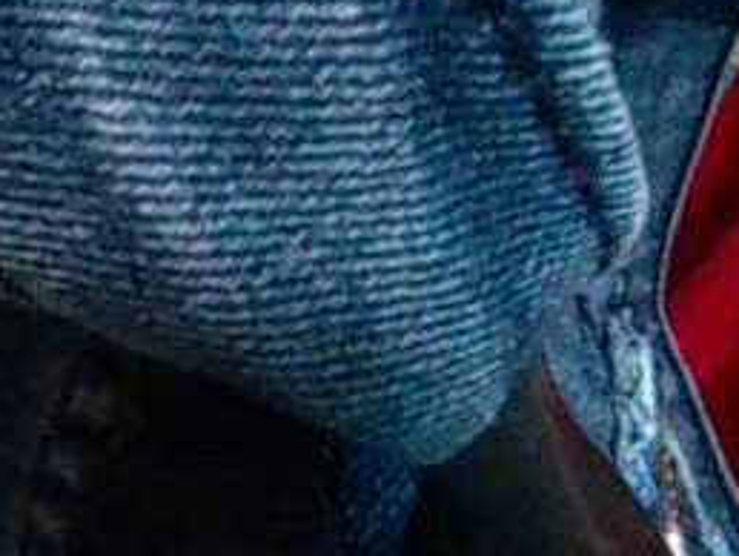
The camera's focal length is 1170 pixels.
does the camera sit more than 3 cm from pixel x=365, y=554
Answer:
yep
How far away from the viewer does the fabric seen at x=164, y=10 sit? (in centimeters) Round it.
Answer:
6 cm
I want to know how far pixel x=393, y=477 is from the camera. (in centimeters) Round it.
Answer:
7 cm
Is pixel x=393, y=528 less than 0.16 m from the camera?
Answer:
yep
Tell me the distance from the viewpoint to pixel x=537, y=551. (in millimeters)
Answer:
63 mm
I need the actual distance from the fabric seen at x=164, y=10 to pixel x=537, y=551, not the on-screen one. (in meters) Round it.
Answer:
0.03 m
